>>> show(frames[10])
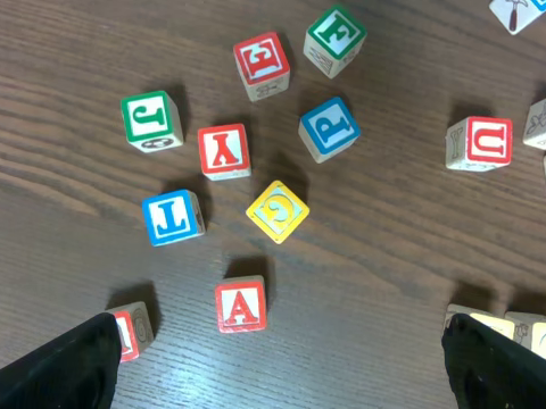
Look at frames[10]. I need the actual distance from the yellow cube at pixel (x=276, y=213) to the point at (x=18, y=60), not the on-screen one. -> 223 mm.
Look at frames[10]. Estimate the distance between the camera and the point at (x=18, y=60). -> 272 mm.
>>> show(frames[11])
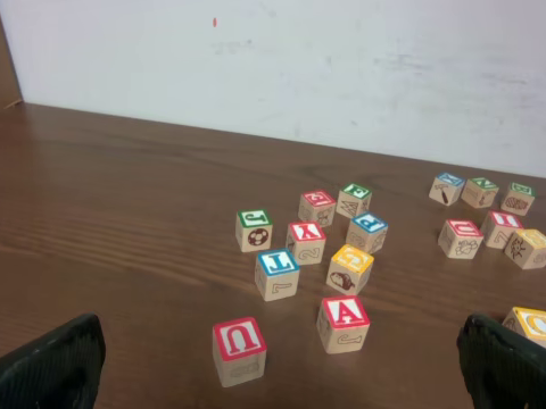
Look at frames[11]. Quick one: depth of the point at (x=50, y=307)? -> 294 mm.
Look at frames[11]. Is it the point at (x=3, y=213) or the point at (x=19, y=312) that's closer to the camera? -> The point at (x=19, y=312).
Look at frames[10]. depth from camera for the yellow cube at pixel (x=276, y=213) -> 234 mm.
